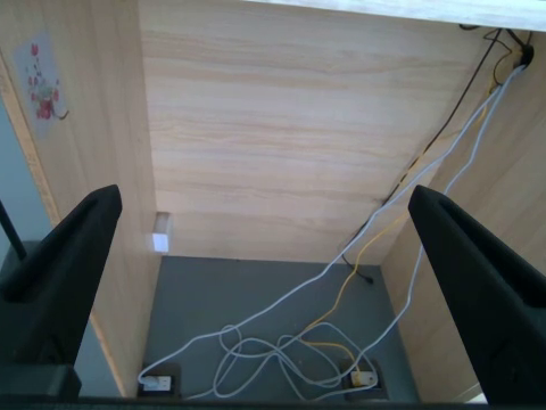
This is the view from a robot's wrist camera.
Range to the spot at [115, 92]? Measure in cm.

55.4

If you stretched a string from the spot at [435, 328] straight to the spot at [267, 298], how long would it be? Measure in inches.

17.3

